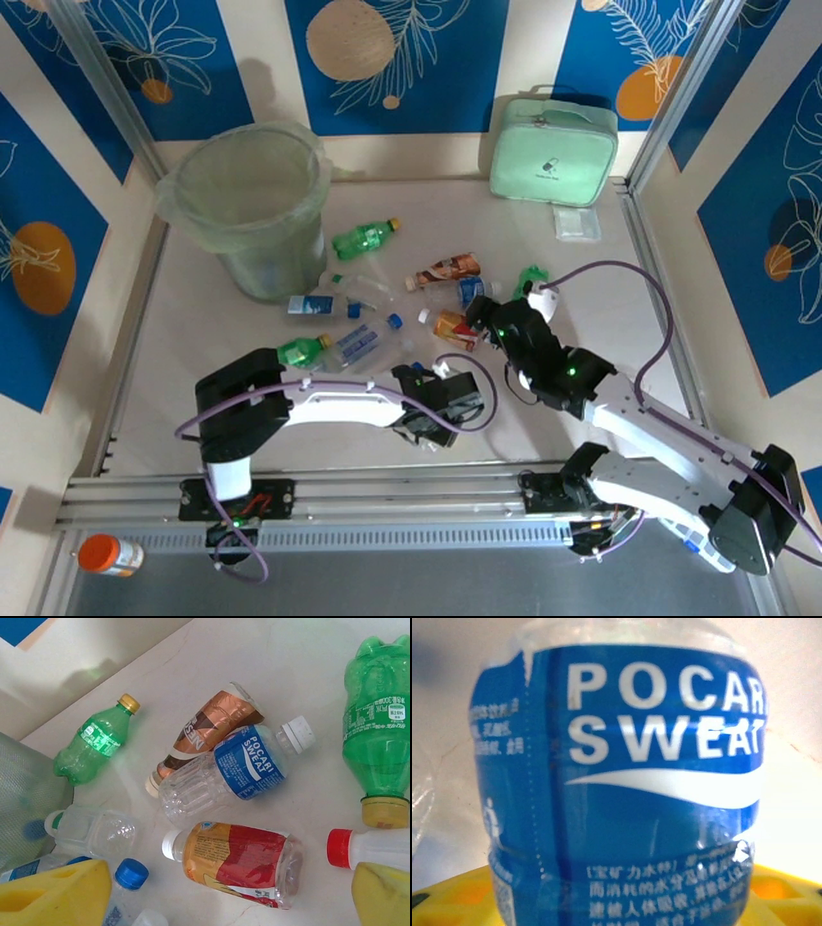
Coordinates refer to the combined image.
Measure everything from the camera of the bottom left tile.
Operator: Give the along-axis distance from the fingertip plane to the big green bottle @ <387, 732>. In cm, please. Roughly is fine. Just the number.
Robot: 13
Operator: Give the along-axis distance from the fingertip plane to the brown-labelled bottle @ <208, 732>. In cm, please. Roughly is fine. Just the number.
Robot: 21
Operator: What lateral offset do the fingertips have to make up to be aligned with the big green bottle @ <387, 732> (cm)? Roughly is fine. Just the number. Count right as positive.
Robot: +11
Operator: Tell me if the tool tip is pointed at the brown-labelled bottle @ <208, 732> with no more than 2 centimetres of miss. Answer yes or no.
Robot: No
